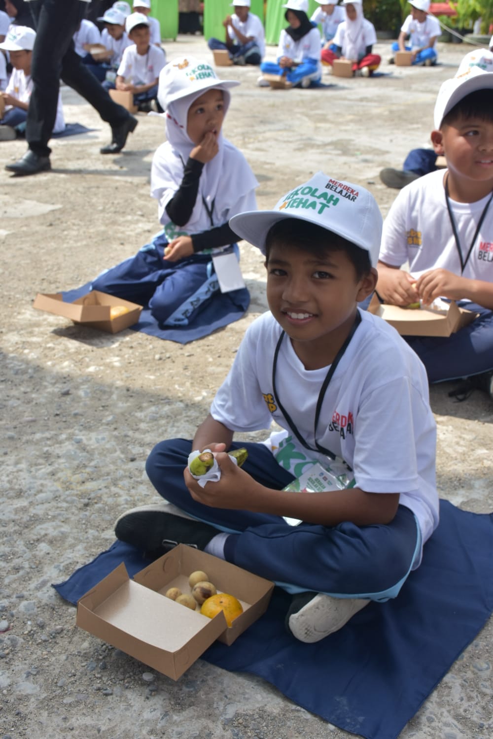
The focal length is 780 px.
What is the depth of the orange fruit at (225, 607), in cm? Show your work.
Edge pixels: (205, 600), (240, 615)
Physical span ≈ 9.8 cm
Span in the image = √((240 - 205)² + (615 - 600)²) = 38 px
Depth = focal length · physical span / span in the image = 780 · 9.8 / 38 = 201.2 cm
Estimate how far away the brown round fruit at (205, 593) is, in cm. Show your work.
Edge pixels: (194, 599), (212, 584)
Physical span ≈ 6.3 cm
Span in the image = √((212 - 194)² + (599 - 584)²) = 23 px
Depth = focal length · physical span / span in the image = 780 · 6.3 / 23 = 213.7 cm
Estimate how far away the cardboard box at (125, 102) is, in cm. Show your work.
Edge pixels: (108, 90), (137, 110)
Physical span ≈ 42.6 cm
Span in the image = √((137 - 108)² + (110 - 90)²) = 35 px
Depth = focal length · physical span / span in the image = 780 · 42.6 / 35 = 949.4 cm
